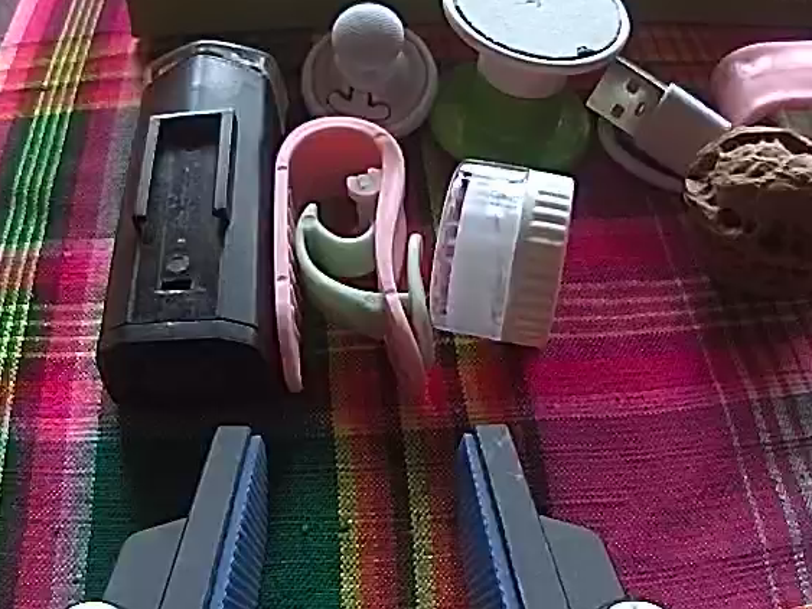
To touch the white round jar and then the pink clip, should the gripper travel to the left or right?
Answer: left
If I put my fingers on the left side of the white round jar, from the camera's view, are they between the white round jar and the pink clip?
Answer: yes
